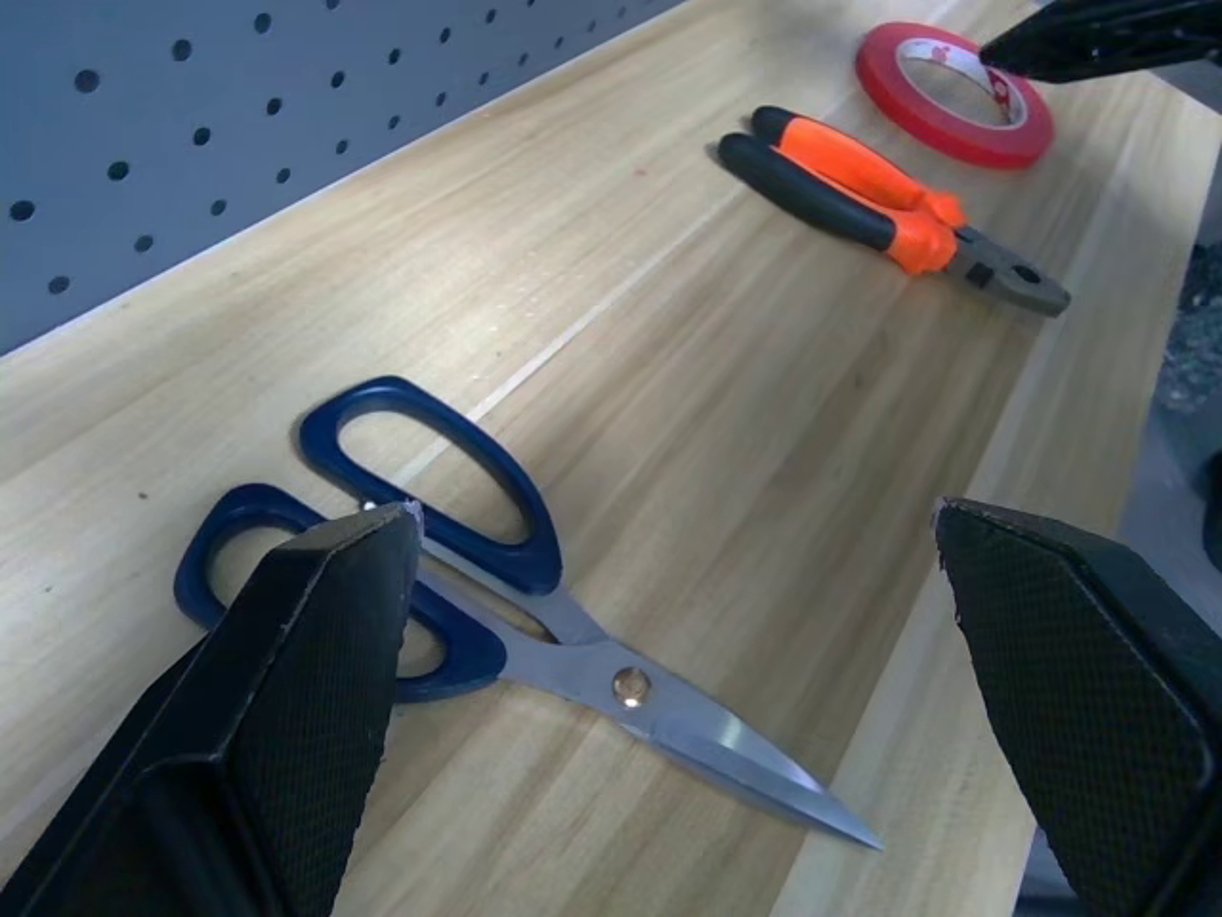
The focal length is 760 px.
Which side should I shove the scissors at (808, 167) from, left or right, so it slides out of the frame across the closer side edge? left
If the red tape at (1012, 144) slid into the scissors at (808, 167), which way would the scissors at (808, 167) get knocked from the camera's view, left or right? left
